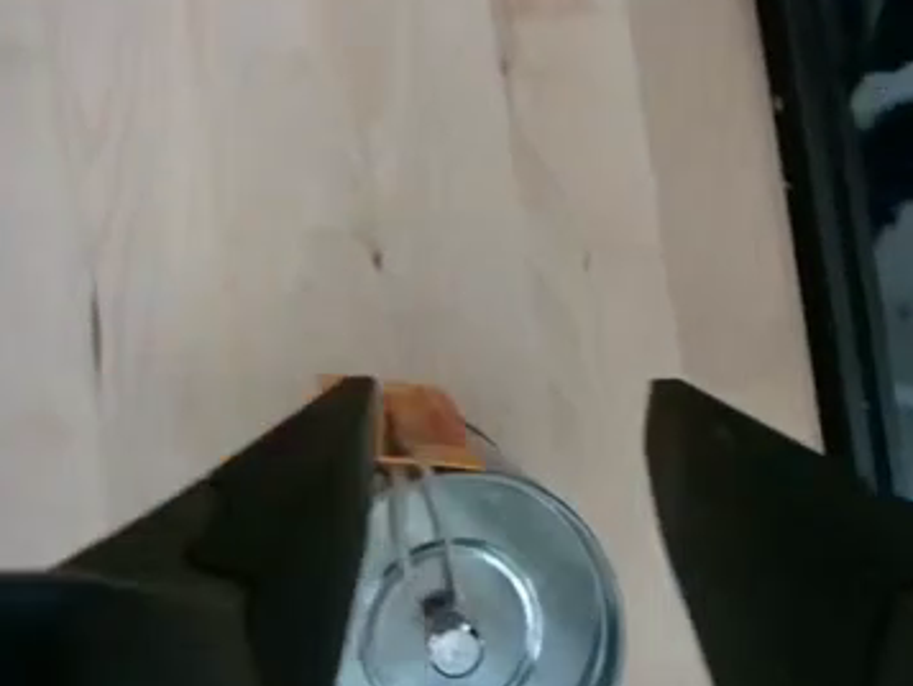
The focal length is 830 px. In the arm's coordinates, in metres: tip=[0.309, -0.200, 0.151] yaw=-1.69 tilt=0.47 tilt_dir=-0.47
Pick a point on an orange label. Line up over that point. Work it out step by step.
Orange label: at (423, 423)
Spot straight below the gripper: (380, 371)
Offset right in the image: about 0.003 m
Offset up in the image: about -0.011 m
Image right, in the arm's axes = (cos(yaw), sin(yaw)) = (cos(-1.69), sin(-1.69)) = (-0.119, -0.993)
Image up, in the arm's axes = (-sin(yaw), cos(yaw)) = (0.993, -0.119)
Move = offset right * image right + offset up * image up = 0.003 * (-0.119, -0.993) + (-0.011) * (0.993, -0.119) = (-0.011, -0.002) m
Goal = tip + move = (0.309, -0.200) + (-0.011, -0.002) = (0.298, -0.202) m
Distance to move = sqrt((-0.011)^2 + (-0.002)^2) = 0.011 m
Lined up already (within 0.02 m)? 0.011 < 0.02, so yes
